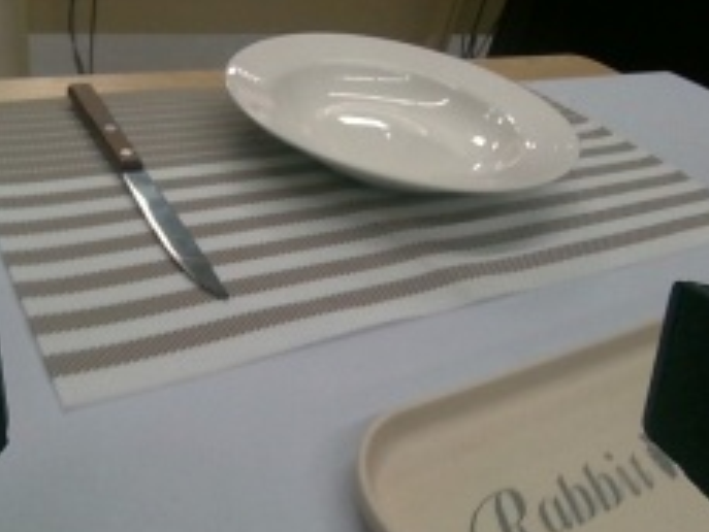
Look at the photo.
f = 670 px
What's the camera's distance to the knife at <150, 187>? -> 33.2 centimetres or so.
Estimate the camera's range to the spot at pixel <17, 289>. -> 25.4 centimetres from the camera.
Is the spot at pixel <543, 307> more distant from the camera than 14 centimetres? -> yes
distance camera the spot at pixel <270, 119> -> 36.8 centimetres from the camera.
